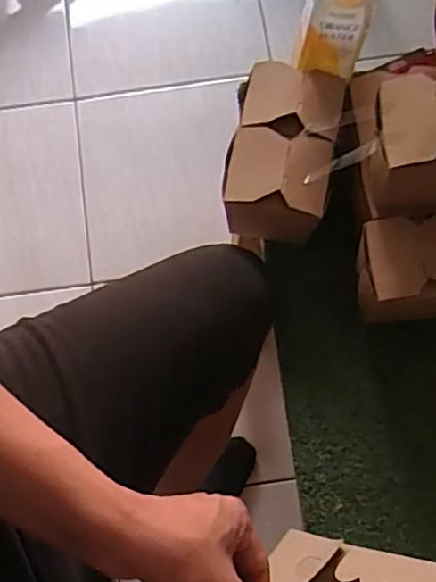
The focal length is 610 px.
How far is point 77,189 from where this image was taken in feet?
4.24

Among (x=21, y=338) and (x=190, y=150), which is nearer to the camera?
(x=21, y=338)

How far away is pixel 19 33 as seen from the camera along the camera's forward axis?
1.60 m

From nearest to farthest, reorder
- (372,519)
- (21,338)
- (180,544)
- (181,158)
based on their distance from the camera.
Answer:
(180,544) → (21,338) → (372,519) → (181,158)

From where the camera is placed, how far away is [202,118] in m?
1.30

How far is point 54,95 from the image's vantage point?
4.405 ft

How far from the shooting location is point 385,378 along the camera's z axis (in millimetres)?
631

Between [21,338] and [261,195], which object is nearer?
[21,338]

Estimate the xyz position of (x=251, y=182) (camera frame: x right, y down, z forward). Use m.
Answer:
(0.032, -0.099, 0.616)

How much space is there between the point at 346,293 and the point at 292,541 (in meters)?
0.27

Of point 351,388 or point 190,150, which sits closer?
point 351,388

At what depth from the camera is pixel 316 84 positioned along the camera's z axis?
0.66m

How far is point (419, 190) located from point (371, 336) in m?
0.15

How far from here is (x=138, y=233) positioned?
1.25 meters

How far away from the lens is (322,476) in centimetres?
59.5

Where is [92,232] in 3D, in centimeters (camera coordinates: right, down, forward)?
(-25.4, -11.0, 126.3)

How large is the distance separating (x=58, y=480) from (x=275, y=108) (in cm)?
44.4

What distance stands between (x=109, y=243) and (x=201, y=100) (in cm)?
34.5

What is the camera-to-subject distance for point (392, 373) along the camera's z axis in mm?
632

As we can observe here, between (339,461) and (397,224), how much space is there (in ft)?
0.78

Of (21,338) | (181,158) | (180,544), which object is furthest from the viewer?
(181,158)

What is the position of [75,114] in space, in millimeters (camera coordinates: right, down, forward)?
(-295, -351, 1333)

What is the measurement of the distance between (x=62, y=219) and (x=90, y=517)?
99.6 centimetres
